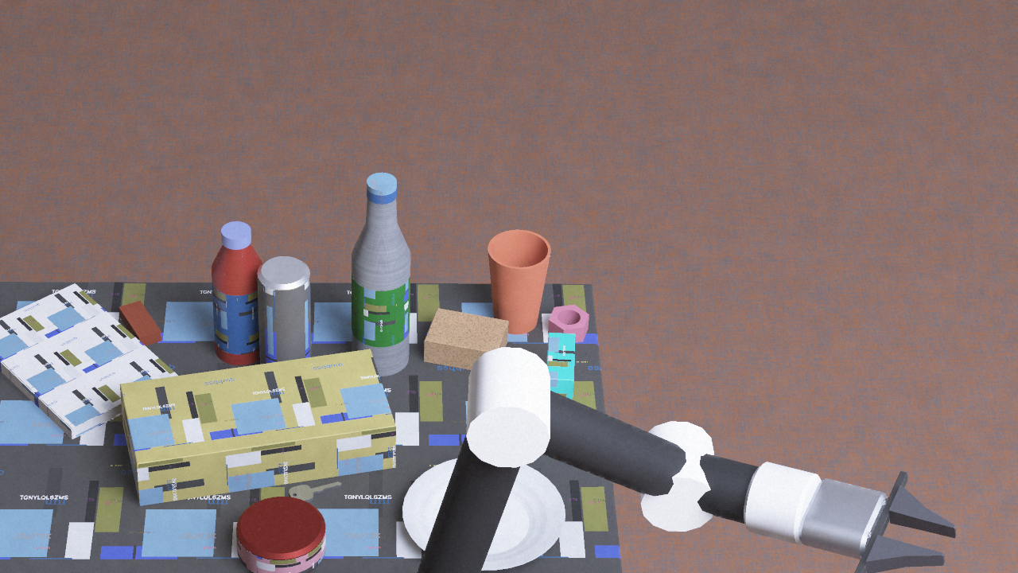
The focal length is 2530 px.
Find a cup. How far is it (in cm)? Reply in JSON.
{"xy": [518, 277], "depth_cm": 263.1}
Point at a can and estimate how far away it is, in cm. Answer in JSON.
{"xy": [281, 536], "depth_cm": 239.6}
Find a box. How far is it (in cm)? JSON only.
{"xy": [462, 338], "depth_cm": 263.7}
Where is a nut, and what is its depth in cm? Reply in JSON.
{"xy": [569, 321], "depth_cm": 270.6}
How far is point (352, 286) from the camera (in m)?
2.58
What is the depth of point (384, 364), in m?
2.62
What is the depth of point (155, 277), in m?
3.72
